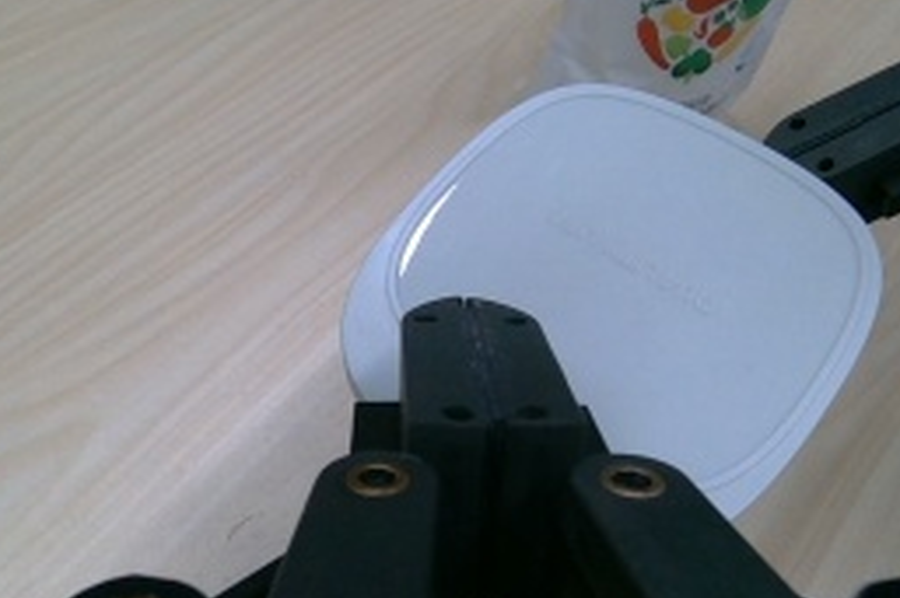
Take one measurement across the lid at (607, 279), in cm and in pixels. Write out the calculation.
Actual size ≈ 7.5 cm
Opposite edges: (400, 214), (854, 357)
Apparent size = √((854 − 400)² + (357 − 214)²) = 476 px
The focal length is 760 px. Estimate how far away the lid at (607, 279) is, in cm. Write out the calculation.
Depth = focal length × actual size / apparent size = 760 × 7.5 / 476 = 12.0 cm
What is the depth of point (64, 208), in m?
0.284
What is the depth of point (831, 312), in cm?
10.9
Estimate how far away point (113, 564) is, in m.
0.212
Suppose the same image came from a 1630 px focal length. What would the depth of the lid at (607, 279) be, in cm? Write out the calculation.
Depth = focal length × actual size / apparent size = 1630 × 7.5 / 476 = 25.7 cm
